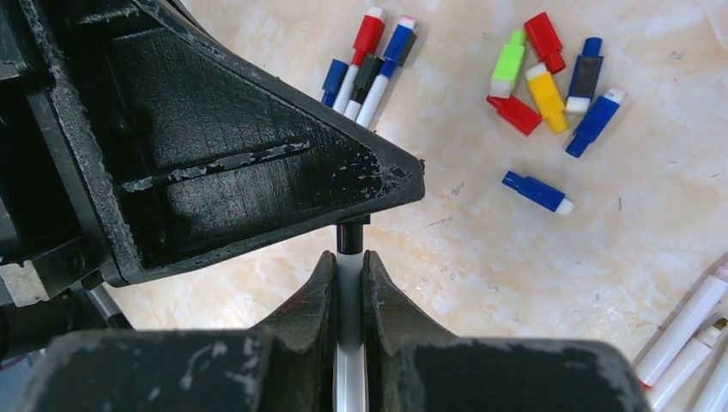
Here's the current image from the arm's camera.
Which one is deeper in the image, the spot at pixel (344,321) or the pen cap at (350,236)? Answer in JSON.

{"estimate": "pen cap at (350,236)"}

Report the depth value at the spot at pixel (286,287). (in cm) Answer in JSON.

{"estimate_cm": 30.0}

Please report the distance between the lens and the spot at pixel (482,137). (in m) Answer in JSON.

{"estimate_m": 0.236}

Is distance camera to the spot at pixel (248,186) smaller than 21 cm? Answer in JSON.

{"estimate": true}

